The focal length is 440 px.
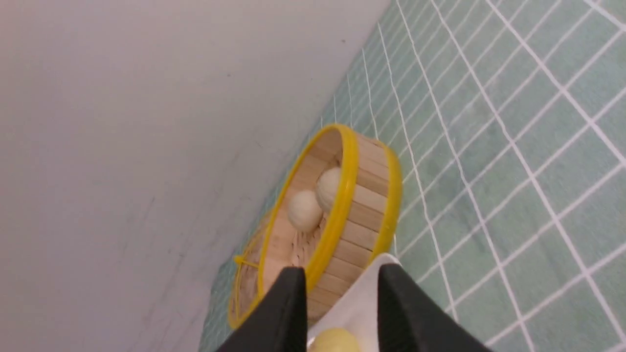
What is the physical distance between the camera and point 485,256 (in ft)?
1.030

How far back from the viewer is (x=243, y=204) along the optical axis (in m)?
1.022

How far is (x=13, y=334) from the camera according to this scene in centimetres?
119.7

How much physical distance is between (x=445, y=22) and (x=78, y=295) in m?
1.089

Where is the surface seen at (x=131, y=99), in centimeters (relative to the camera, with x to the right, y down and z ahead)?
(-36.7, -16.3, 85.8)

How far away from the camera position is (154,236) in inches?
41.59

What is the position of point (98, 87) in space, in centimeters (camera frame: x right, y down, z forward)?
(-42.2, -18.3, 84.1)

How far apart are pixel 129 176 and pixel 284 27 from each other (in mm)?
466

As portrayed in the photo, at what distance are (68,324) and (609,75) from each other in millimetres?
1331

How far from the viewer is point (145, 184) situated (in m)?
0.970

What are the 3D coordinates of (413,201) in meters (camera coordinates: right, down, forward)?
(0.088, 0.017, 0.429)

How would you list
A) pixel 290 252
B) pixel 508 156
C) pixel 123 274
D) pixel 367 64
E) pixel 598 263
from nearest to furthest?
pixel 598 263 < pixel 508 156 < pixel 290 252 < pixel 367 64 < pixel 123 274

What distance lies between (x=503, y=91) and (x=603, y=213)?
0.515 ft

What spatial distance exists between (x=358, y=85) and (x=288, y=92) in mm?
181

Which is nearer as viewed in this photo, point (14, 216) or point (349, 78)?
point (349, 78)

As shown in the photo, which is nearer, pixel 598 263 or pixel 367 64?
pixel 598 263

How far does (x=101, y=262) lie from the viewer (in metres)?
1.084

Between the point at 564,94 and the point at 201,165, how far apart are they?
0.775 meters

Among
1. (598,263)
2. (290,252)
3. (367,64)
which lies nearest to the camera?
(598,263)

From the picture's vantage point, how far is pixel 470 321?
304mm

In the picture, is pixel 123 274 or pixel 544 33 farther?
pixel 123 274

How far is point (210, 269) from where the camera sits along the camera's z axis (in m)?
1.128

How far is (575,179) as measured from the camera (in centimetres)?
27.0
